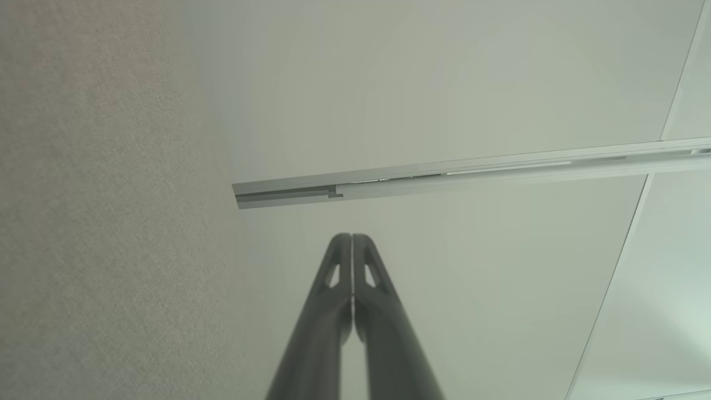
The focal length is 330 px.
Q1. Range to the surface at (285, 66), in inches? A rough figure will do. Say it as you would aloud.
A1. twenty-six inches

Q2. In this image, is the surface at (417, 95) over 20 inches away from the camera? Return a boolean.
A2. true

Q3. hey which is further back, the surface at (328, 185) or the surface at (188, 104)
A3. the surface at (328, 185)

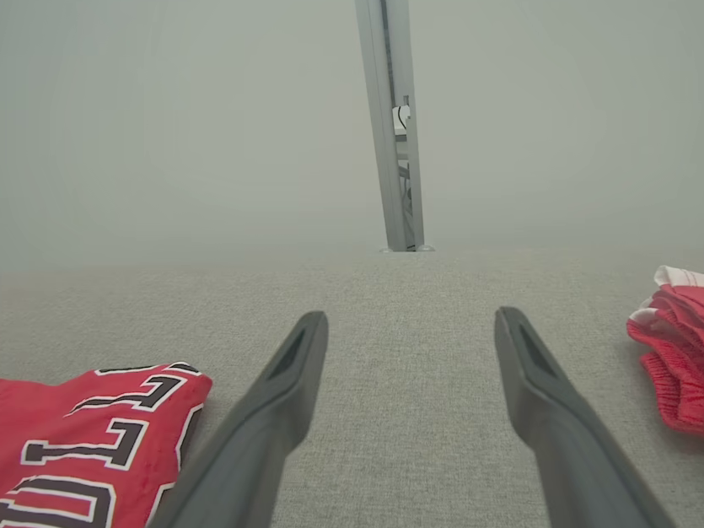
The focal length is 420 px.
Q4. Range to the surface at (694, 261), in inches? A rough figure will do. Say it as you would aloud.
A4. fourteen inches

Q5. In this image, is the surface at (385, 419) over 4 inches away from the camera? Return a boolean.
A5. true

Q6. hey which is further back, the surface at (196, 374) or the surface at (473, 53)
A6. the surface at (473, 53)

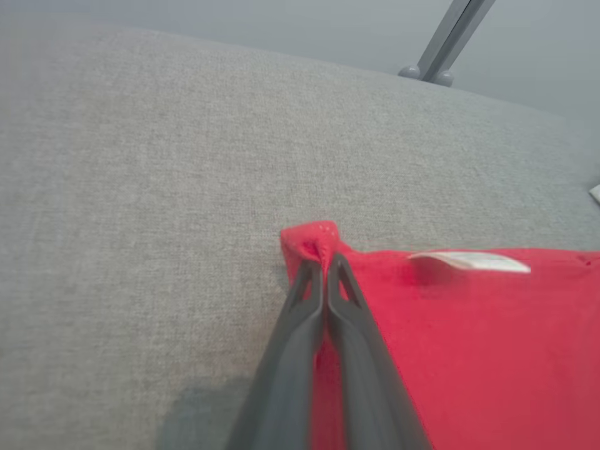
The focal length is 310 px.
Q7. Range to the surface at (79, 358), in inches? A rough figure will do. Say it as you would aloud.
A7. four inches

Q8. In this image, is the surface at (435, 39) over 10 inches away from the camera? Return a boolean.
A8. true

Q9. hey which is further back, the surface at (263, 34) or the surface at (458, 286)
A9. the surface at (263, 34)

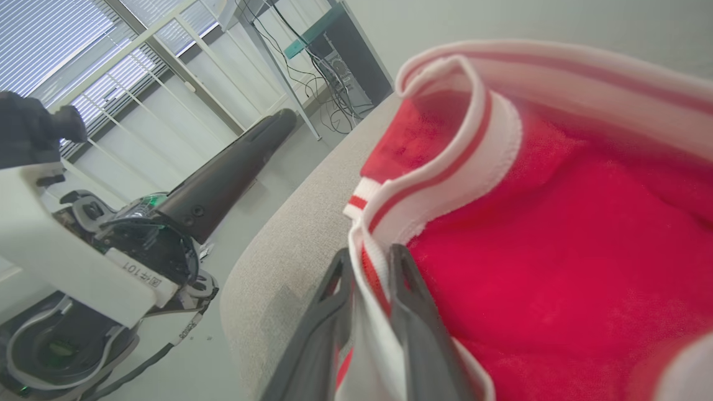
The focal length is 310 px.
Q10. Range to the surface at (113, 225), in inches? A rough figure will do. Say it as you would aloud.
A10. five inches

Q11. In this image, is the surface at (82, 210) over 2 inches away from the camera? Return a boolean.
A11. true

Q12. hey which is further back, the surface at (673, 36) or the surface at (395, 58)
A12. the surface at (395, 58)

